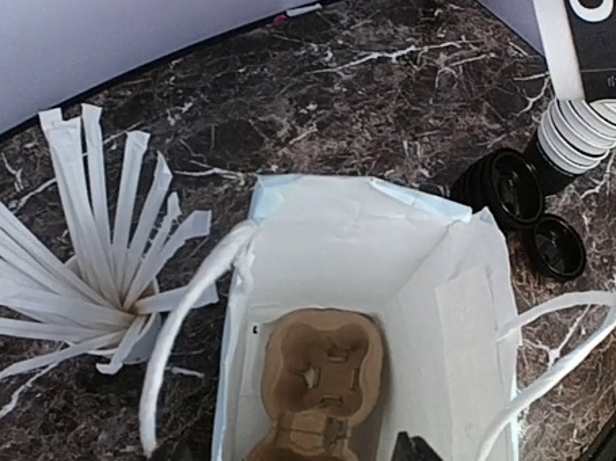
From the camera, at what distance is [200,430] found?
1.282 ft

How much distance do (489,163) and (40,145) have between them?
0.520 metres

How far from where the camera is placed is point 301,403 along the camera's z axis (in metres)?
0.402

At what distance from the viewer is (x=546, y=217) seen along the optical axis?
20.70 inches

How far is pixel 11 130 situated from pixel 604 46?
24.64 inches

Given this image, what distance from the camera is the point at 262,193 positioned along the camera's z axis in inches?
8.39

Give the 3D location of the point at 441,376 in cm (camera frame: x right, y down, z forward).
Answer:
(7.3, 7.9, 23.7)

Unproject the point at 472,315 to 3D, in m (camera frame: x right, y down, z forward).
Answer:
(0.081, 0.042, 0.218)

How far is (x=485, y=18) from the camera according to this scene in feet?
2.438

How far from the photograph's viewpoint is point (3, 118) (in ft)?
1.649

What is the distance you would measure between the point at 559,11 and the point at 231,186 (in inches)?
16.00

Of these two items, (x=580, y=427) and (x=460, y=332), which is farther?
(x=580, y=427)

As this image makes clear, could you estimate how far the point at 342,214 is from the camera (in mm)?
245

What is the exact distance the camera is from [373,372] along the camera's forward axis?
36.2 centimetres

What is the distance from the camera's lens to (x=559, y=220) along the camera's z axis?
526mm

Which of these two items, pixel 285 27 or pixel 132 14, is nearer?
pixel 132 14

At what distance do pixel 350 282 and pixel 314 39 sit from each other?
0.440m

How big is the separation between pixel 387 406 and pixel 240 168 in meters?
0.304

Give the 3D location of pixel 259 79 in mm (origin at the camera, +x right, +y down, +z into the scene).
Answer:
(-63, -200, 592)

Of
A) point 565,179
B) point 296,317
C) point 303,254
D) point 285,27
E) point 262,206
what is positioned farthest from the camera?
point 285,27

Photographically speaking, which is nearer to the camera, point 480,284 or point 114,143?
point 480,284

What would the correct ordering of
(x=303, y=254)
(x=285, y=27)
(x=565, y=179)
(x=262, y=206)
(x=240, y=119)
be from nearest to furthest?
(x=262, y=206) < (x=303, y=254) < (x=565, y=179) < (x=240, y=119) < (x=285, y=27)

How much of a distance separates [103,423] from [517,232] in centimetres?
50.3
